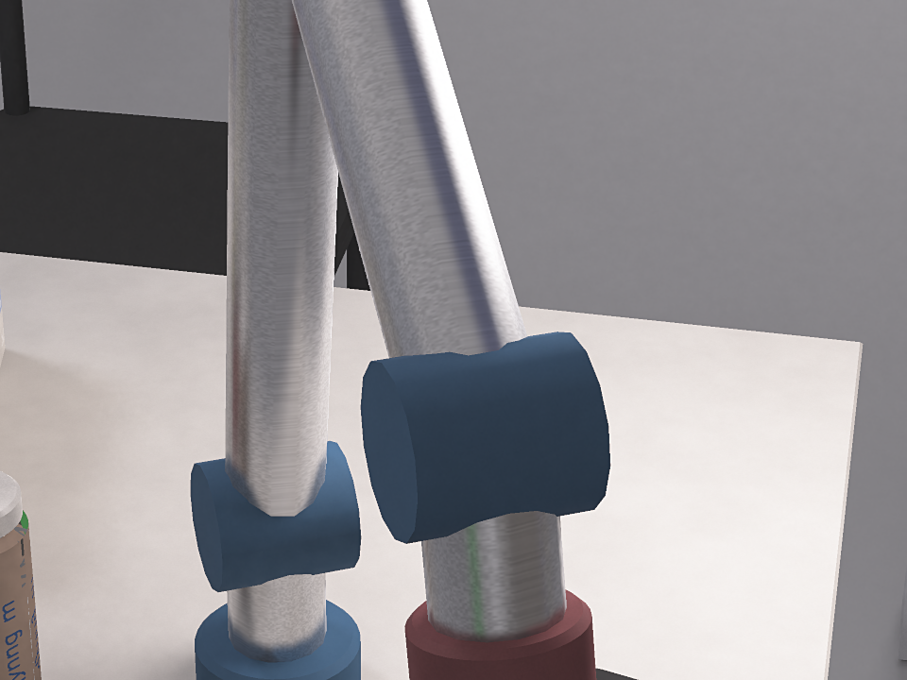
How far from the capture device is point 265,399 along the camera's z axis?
119.7 cm

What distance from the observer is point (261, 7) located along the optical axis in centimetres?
106.8

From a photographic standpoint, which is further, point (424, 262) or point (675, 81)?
point (675, 81)

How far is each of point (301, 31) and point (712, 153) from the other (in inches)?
110.34

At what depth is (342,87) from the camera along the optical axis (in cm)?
94.1

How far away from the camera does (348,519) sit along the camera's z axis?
4.109ft

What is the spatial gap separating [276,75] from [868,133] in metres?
2.817

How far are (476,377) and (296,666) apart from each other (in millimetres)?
449

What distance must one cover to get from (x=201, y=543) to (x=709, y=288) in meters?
2.132

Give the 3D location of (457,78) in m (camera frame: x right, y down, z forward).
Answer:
(0.007, -0.418, 3.968)

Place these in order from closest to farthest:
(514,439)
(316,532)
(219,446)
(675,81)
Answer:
(514,439), (316,532), (219,446), (675,81)

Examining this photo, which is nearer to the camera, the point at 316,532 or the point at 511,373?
the point at 511,373

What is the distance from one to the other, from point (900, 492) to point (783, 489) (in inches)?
56.87

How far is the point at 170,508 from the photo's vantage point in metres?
1.478

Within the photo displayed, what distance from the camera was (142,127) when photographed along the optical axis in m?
2.672

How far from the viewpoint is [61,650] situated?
1.354 meters

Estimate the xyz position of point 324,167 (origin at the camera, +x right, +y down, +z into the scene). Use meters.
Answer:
(-0.059, -0.078, 1.126)

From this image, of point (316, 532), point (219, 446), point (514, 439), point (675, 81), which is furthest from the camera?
point (675, 81)

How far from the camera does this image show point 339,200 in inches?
99.33

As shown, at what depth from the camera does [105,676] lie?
133.3 cm

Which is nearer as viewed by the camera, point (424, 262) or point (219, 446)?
point (424, 262)

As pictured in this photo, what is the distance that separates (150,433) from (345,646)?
0.303 m

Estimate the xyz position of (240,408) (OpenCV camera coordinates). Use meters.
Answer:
(-0.104, 0.033, 1.208)
